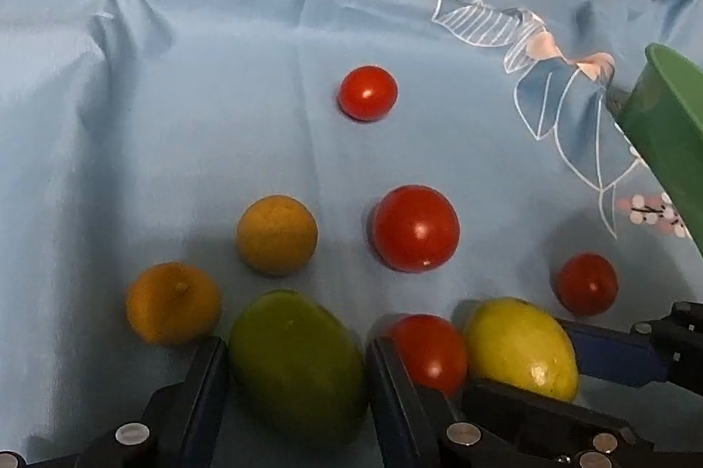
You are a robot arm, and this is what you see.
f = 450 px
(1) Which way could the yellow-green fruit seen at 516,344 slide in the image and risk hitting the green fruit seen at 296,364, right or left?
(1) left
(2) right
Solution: (1)
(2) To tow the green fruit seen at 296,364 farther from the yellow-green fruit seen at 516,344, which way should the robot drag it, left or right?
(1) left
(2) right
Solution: (1)
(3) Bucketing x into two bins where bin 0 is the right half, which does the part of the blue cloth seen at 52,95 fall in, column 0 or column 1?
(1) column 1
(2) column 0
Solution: (1)
